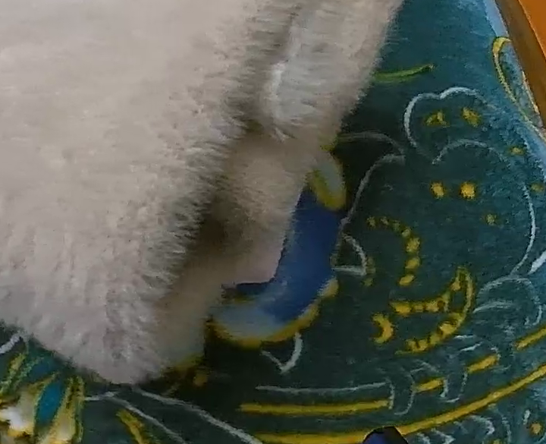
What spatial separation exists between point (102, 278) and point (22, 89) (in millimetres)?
72

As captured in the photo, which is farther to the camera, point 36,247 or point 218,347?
point 218,347

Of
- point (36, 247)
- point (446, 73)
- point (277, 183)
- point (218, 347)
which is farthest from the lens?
point (446, 73)

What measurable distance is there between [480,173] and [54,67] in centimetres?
22.0

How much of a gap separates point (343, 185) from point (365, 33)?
0.366ft

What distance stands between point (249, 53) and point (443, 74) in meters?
0.20

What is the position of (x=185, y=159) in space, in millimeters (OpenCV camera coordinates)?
(-21, -16, 114)

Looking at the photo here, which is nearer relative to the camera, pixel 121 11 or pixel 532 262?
pixel 121 11

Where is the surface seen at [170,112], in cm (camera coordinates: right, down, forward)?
(-2.6, -2.9, 11.7)

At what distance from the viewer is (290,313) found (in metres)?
0.22

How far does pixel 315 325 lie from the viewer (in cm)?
21.9

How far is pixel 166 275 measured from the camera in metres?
0.11

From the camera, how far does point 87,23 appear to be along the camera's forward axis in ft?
0.45

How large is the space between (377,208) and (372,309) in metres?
0.05

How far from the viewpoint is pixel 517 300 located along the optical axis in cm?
21.7

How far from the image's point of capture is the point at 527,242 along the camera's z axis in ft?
0.75

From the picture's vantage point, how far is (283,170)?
0.14 meters

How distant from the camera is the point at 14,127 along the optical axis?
12.3cm

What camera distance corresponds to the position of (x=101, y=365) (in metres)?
0.11

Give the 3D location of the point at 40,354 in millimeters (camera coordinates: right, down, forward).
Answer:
(-124, 70, 220)

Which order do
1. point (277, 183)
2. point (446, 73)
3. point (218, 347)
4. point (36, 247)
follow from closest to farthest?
1. point (36, 247)
2. point (277, 183)
3. point (218, 347)
4. point (446, 73)

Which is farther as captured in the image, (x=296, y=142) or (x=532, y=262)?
(x=532, y=262)
